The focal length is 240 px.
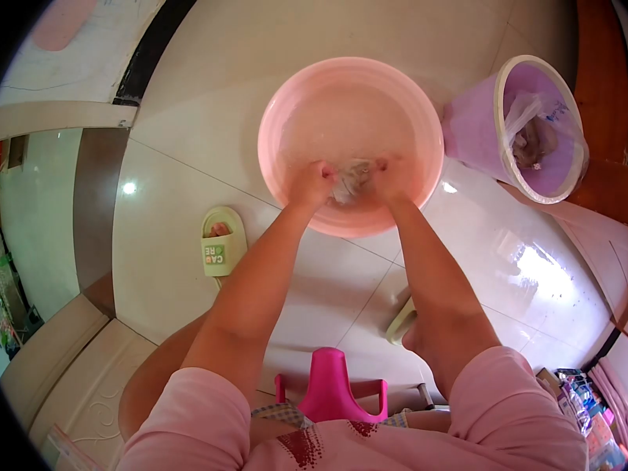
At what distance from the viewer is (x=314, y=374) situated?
573 millimetres

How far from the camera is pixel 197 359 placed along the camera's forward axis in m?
0.20

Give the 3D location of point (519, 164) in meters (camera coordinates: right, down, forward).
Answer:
(0.344, -0.123, 0.284)

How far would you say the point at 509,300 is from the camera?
613 millimetres

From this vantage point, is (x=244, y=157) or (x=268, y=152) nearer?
(x=268, y=152)

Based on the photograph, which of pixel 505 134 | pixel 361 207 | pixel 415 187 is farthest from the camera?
pixel 361 207

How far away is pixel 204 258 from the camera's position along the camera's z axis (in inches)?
19.86

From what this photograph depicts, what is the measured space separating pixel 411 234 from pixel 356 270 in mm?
250

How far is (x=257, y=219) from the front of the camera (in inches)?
20.68

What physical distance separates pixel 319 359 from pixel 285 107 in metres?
0.62

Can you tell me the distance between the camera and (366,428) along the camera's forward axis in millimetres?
191

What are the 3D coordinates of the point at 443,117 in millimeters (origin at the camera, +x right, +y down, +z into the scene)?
(282, -265, 433)

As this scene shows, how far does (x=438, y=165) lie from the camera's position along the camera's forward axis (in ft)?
1.23

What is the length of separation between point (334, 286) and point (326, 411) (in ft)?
1.08

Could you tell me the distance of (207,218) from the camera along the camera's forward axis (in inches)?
20.39

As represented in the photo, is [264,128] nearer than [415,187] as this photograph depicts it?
Yes

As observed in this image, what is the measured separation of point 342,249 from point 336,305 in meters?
0.15

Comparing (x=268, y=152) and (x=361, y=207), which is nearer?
(x=268, y=152)

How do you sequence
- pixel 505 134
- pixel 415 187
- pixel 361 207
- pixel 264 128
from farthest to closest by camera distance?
pixel 361 207, pixel 415 187, pixel 264 128, pixel 505 134

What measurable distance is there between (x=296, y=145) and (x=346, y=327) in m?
0.47

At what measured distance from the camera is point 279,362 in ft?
2.30

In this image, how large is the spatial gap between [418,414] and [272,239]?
394 millimetres

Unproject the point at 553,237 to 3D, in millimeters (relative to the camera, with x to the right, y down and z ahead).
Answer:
(735, 6, 467)
